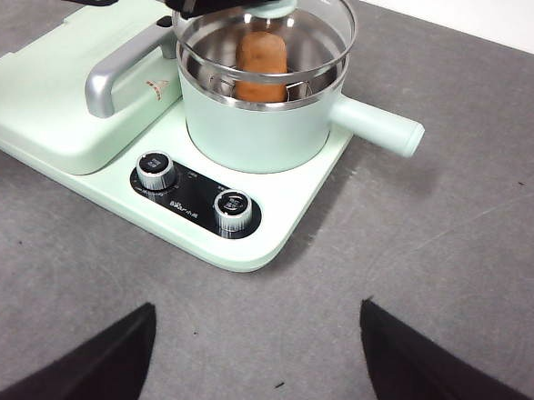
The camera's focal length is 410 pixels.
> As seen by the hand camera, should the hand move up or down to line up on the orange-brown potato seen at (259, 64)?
Up
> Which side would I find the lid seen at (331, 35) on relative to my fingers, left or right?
Right
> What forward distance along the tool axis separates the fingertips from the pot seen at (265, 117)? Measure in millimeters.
About 245 millimeters
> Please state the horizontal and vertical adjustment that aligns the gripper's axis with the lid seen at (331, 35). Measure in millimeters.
70 millimeters to the right, then 91 millimeters up
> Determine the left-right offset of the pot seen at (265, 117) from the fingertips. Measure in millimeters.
6 millimeters to the right
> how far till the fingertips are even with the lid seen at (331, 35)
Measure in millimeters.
About 319 millimeters
